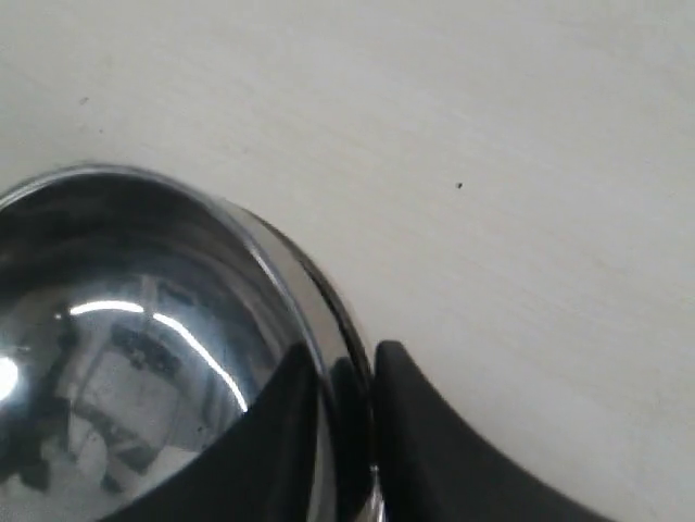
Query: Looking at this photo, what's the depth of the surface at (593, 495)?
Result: approximately 17.6 cm
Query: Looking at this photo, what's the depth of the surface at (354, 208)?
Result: approximately 20.8 cm
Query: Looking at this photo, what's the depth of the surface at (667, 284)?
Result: approximately 18.3 cm
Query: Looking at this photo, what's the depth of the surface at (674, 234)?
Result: approximately 18.6 cm
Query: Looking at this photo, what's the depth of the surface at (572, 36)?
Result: approximately 20.5 cm
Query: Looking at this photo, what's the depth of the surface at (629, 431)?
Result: approximately 17.7 cm
